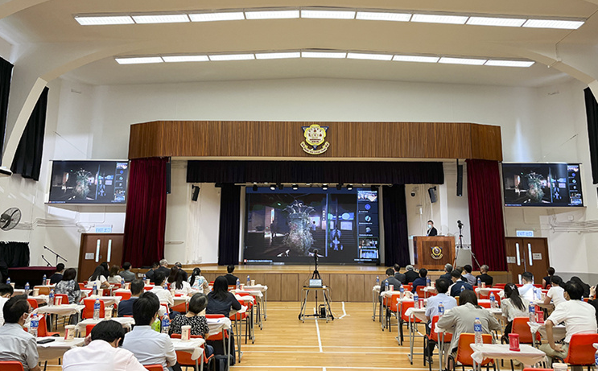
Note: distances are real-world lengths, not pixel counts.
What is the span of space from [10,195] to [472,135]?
1296 cm

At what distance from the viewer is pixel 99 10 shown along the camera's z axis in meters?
9.28

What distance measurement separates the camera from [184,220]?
13.0 meters

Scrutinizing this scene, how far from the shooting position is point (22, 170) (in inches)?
447

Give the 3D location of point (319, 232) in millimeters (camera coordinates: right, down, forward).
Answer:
(762, 1766, 15711)

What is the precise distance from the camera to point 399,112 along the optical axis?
1360 cm

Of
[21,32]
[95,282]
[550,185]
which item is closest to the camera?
[95,282]

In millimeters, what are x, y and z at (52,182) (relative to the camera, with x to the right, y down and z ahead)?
(-7296, -94, 12359)

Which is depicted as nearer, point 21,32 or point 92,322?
point 92,322

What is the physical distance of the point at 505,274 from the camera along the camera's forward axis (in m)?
12.2

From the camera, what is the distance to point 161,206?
12.4 meters

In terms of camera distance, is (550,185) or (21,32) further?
(550,185)

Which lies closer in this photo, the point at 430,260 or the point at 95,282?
the point at 95,282

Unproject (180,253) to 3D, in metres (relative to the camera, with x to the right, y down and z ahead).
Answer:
(-3.63, 2.08, 12.78)

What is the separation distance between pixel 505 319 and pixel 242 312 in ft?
12.9

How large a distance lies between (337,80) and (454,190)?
517 cm

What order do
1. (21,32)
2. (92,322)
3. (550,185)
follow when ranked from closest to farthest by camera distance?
(92,322), (21,32), (550,185)

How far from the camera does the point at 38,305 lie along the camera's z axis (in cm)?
667

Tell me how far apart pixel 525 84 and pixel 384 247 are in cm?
746

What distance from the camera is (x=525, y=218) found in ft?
43.1

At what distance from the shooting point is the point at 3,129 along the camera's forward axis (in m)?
10.3

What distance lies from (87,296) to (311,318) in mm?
4542

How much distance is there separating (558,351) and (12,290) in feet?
21.5
